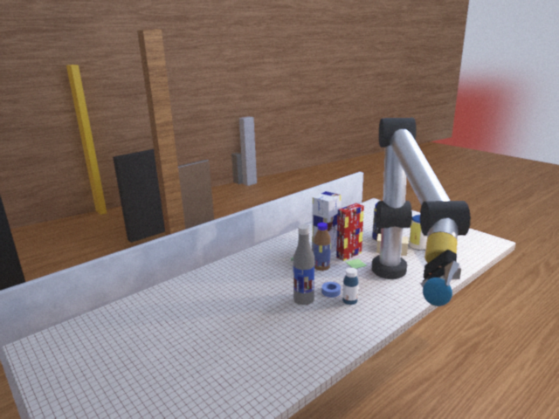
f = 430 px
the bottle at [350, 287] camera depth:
1.19 meters.
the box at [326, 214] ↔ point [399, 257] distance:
0.27 meters.
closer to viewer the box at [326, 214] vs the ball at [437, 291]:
The ball.
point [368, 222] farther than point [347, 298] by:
0.53 meters.
